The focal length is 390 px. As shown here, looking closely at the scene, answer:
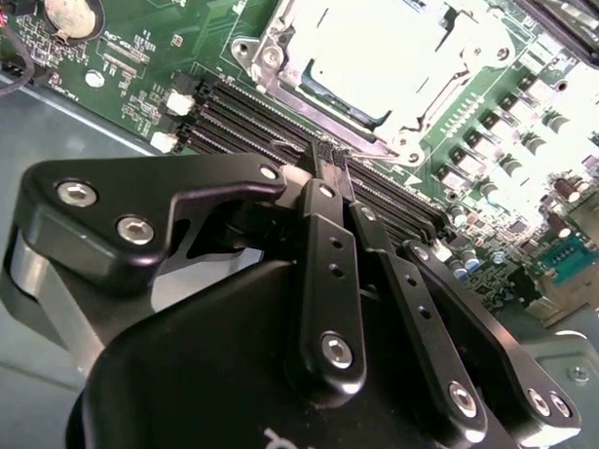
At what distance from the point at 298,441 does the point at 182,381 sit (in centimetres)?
2.0

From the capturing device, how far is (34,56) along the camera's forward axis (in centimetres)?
16.8

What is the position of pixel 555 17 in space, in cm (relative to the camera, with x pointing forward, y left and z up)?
(15.1, -10.1, 8.2)

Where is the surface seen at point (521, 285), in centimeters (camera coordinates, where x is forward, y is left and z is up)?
(22.0, -12.7, -3.5)

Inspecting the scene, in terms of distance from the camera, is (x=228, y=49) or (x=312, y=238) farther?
(x=228, y=49)

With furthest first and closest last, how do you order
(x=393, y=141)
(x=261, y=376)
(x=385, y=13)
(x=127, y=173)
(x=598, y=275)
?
1. (x=598, y=275)
2. (x=393, y=141)
3. (x=385, y=13)
4. (x=127, y=173)
5. (x=261, y=376)

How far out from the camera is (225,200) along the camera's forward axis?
0.10 m

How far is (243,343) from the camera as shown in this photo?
6.9 centimetres

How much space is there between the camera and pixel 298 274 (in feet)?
0.29

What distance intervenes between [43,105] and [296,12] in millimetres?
120

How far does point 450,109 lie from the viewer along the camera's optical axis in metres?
0.17

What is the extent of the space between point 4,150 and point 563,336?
26.6 cm

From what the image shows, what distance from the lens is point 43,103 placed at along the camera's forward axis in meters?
0.17

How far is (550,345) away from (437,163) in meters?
0.11

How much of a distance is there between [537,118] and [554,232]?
0.06 meters

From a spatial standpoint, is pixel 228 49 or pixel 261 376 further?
pixel 228 49

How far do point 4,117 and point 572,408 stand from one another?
212 mm

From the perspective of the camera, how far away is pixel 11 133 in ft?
0.48

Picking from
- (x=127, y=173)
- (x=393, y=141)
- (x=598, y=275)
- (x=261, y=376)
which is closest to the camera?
(x=261, y=376)

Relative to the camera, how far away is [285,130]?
0.597ft

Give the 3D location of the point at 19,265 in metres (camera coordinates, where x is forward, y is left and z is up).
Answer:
(0.075, 0.055, -0.008)

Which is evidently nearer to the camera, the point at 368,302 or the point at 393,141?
the point at 368,302

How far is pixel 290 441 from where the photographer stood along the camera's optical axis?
0.06m
